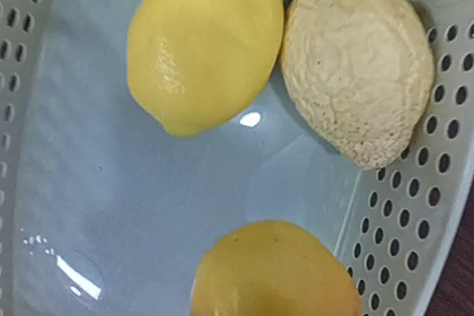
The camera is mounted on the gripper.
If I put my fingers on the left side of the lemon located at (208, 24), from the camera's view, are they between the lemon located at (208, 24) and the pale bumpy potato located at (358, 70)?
No.
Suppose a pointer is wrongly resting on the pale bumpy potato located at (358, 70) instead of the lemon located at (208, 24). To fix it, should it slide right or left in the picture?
Left.
